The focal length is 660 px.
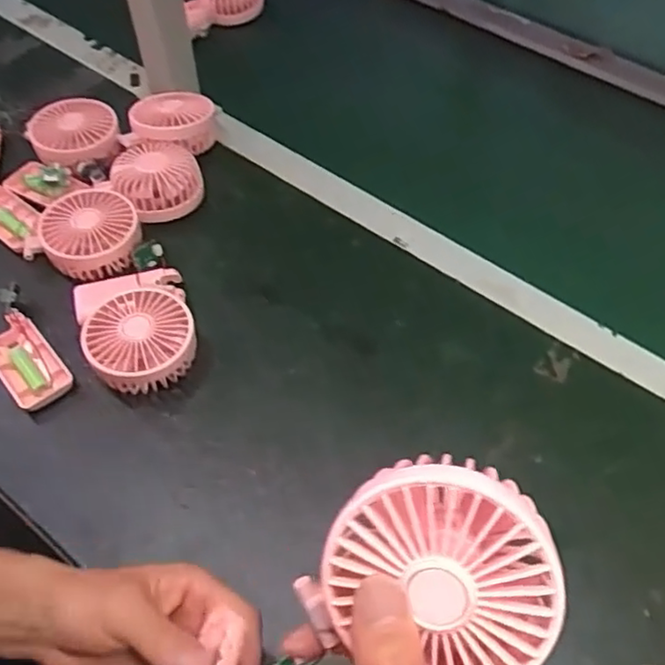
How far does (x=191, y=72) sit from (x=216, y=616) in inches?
25.68

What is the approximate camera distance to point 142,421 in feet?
1.77

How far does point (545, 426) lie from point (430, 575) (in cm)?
33.3

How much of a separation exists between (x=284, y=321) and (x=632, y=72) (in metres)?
0.57

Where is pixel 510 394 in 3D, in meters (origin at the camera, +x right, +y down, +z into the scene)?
(0.151, 0.053, 0.561)

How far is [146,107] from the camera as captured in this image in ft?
2.26

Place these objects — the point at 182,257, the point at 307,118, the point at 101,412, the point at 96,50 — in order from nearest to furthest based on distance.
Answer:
the point at 101,412 → the point at 182,257 → the point at 96,50 → the point at 307,118

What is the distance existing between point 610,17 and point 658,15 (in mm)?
67

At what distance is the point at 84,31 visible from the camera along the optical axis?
2.776ft

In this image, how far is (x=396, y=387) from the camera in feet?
1.85

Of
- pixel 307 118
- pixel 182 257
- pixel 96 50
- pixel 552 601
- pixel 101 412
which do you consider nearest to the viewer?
pixel 552 601

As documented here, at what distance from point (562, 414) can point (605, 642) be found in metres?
0.17

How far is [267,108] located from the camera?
1.05 m

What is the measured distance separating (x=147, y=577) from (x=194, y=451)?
147 mm

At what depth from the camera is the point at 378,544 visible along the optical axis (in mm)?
248

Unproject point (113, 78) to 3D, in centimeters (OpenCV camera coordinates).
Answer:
(-26.8, -31.2, 81.3)

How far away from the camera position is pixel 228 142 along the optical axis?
736 mm

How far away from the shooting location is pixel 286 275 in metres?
0.63

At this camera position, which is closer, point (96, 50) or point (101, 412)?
point (101, 412)

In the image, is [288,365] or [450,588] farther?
[288,365]

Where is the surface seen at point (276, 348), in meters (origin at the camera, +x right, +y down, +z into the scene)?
(-0.049, 0.014, 0.585)

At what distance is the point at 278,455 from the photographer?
524 millimetres
